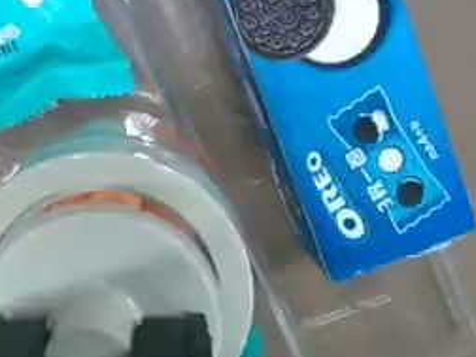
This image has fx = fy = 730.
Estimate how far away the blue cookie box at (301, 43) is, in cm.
26.6
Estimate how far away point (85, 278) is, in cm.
16.0
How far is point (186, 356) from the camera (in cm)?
13.2
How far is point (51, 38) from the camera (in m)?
0.227
